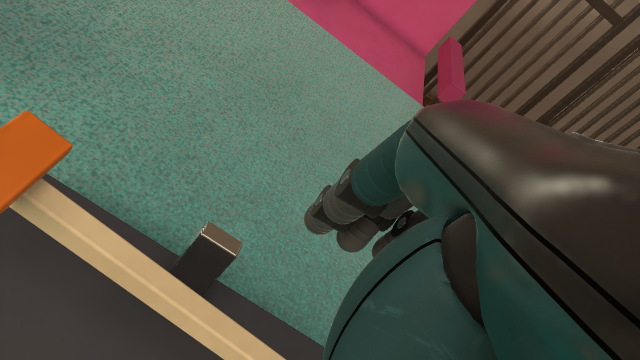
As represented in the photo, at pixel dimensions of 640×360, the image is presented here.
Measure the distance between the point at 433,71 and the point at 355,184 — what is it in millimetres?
2190

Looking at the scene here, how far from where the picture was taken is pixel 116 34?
1.882 feet

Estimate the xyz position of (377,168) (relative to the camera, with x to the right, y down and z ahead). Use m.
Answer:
(0.018, -0.004, 0.158)

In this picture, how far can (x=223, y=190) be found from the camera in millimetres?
518

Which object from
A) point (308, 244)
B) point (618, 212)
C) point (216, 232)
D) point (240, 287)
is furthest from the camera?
point (308, 244)

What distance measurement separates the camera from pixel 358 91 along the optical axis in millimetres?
856

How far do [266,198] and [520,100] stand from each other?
2660 mm

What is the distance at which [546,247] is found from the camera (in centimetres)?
6.9

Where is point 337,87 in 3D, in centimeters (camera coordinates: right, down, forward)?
(2.8, -14.7, 81.9)

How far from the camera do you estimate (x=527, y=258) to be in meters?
0.070

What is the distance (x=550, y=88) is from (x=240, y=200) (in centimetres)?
202.5

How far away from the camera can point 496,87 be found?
9.426 feet

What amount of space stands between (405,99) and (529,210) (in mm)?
903

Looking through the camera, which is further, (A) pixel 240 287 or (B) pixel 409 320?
(A) pixel 240 287

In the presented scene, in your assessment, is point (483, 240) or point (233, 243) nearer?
point (483, 240)

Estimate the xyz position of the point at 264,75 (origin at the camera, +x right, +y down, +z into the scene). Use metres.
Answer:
(-0.076, -0.143, 0.708)

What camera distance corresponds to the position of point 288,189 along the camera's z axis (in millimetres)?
581

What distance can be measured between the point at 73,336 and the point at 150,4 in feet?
1.523

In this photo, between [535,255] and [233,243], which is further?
[233,243]

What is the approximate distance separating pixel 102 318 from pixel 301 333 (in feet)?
0.525

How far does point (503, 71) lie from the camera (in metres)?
2.201

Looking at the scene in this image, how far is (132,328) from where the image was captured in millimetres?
345

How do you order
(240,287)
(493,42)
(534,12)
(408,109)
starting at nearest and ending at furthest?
(240,287)
(408,109)
(493,42)
(534,12)
